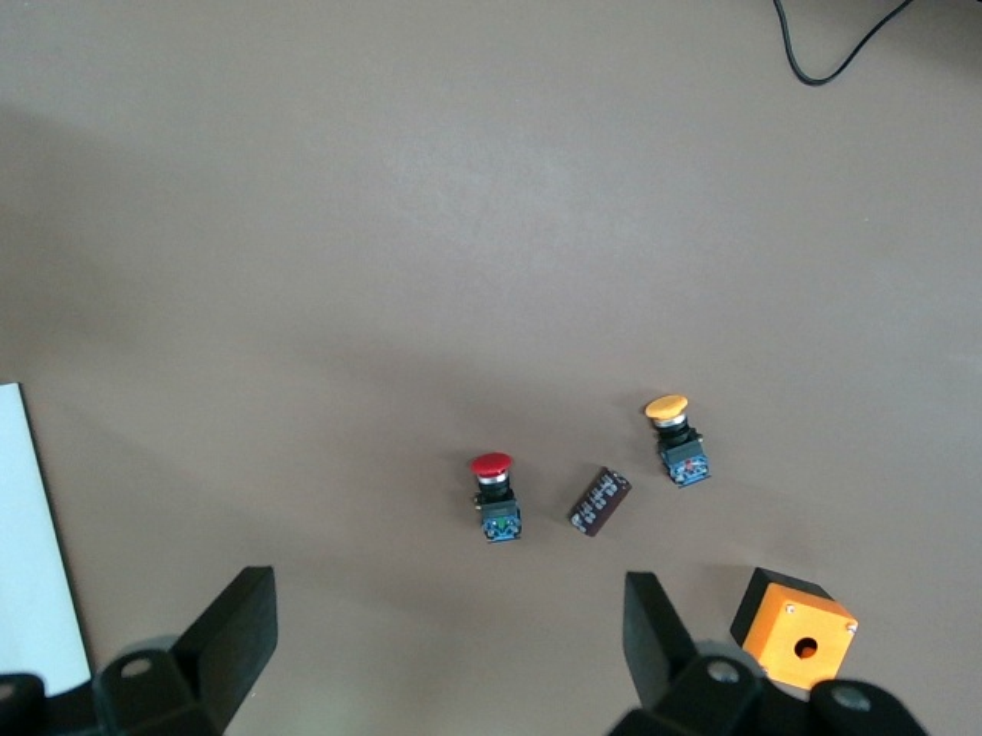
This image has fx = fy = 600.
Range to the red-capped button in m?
Maybe 0.545 meters.
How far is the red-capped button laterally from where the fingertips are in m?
Probably 0.009 meters right.
